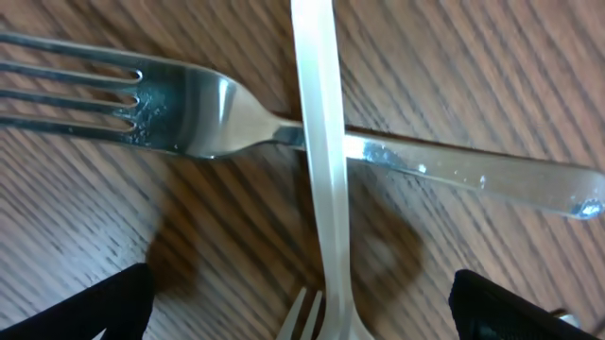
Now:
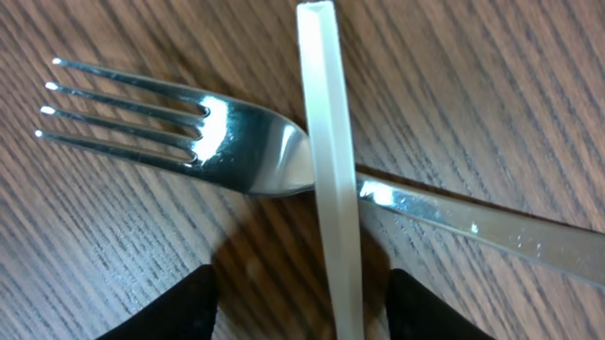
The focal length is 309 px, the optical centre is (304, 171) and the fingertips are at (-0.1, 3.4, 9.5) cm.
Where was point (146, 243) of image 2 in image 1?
[99, 221]
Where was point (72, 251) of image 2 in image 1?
[18, 239]
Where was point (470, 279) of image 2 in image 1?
[424, 217]
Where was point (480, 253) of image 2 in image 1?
[431, 191]
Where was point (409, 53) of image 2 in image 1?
out of view
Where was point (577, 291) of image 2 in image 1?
[519, 215]
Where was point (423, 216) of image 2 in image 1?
[373, 161]
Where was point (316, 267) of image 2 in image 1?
[276, 223]
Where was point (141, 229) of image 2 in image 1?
[91, 207]
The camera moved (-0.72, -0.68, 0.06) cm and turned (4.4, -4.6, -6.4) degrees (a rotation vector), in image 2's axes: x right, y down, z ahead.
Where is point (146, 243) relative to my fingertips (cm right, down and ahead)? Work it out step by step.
In image 1: (99, 221)
Lens distortion: small
With the camera's turn undone = (99, 221) rotated by (-4.4, 4.6, 6.4) degrees = (125, 221)
Parallax in y = 221 - 243 = -22 px
Pixels from centre = 221 - 171 = 50 px
Depth = (focal length * move down - pixels from centre * move ahead) / parallax = (309 * (-0.68) - 50 * 0.06) / (-22) = (-210.12 - 3) / (-22) = -213.12 / (-22) = 9.7 cm
Right of the camera = (x - centre x) * depth / focal length = (146 - 304) * 9.7 / 309 = -5.0 cm
Down from the camera = (y - centre y) * depth / focal length = (243 - 171) * 9.7 / 309 = 2.3 cm
Offset = (right, down, depth) - fingertips = (-5.0, 2.3, 9.7) - (-0.1, 3.4, 9.5) = (-4.9, -1.1, 0.2) cm
Would closing now pinch that exact spot? maybe
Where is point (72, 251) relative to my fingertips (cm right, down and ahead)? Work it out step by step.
In image 1: (18, 239)
Lens distortion: small
With the camera's turn undone = (18, 239) rotated by (-4.4, 4.6, 6.4) degrees = (50, 229)
Parallax in x = 50 - 72 = -22 px
Pixels from centre = 50 - 304 = -254 px
Depth = (focal length * move right - pixels from centre * move ahead) / parallax = (309 * (-0.72) - (-254) * 0.06) / (-22) = (-222.48 - (-15.24)) / (-22) = -207.24 / (-22) = 9.4 cm
Right of the camera = (x - centre x) * depth / focal length = (72 - 304) * 9.4 / 309 = -7.1 cm
Down from the camera = (y - centre y) * depth / focal length = (251 - 171) * 9.4 / 309 = 2.4 cm
Offset = (right, down, depth) - fingertips = (-7.1, 2.4, 9.4) - (-0.1, 3.4, 9.5) = (-7.0, -1.0, -0.1) cm
Would closing now pinch that exact spot? no
